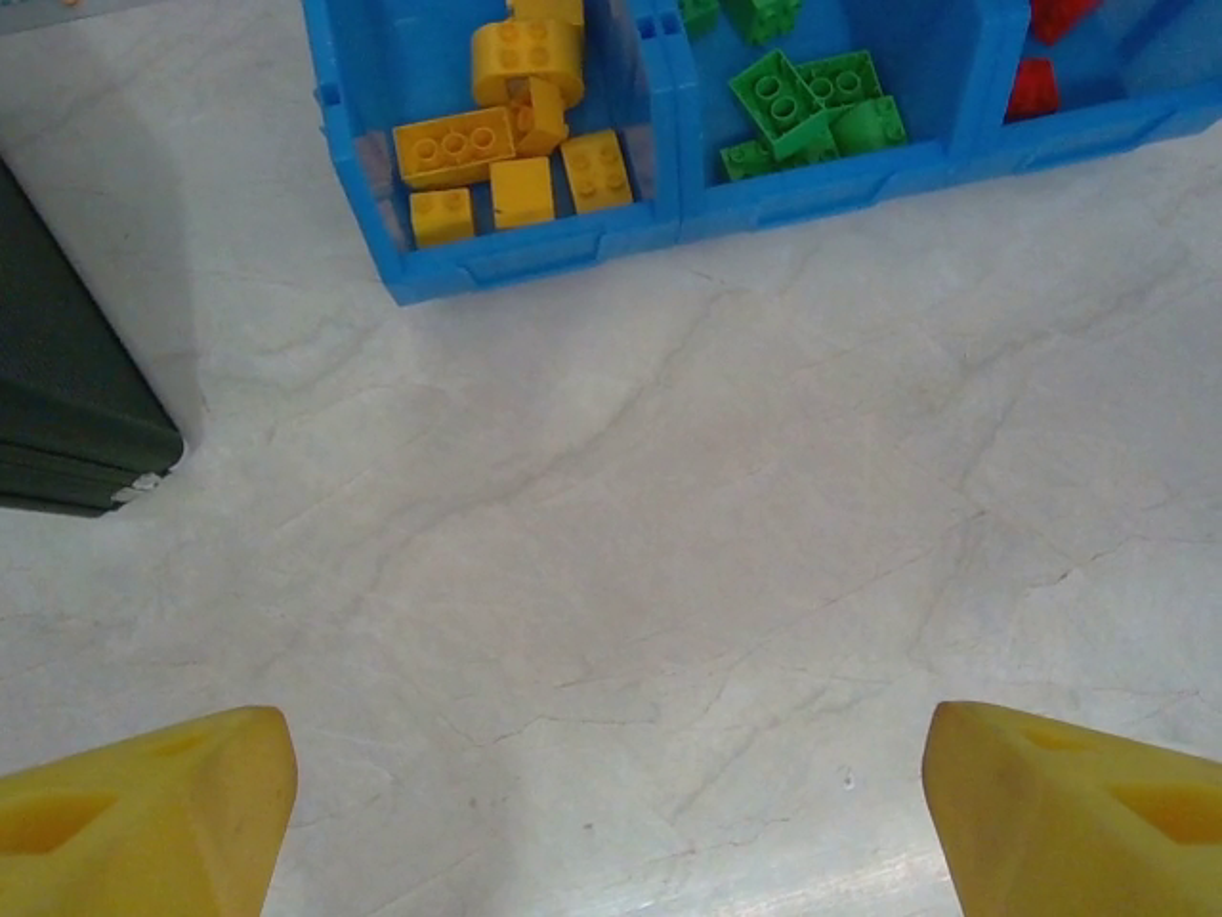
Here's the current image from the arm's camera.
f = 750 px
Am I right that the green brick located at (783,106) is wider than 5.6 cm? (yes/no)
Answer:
No
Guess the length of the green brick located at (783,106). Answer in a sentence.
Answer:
The real-world length of the green brick located at (783,106) comes to approximately 5.5 cm.
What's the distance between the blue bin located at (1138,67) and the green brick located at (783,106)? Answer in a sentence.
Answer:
Taking depth into account, the blue bin located at (1138,67) and the green brick located at (783,106) are 22.1 cm apart.
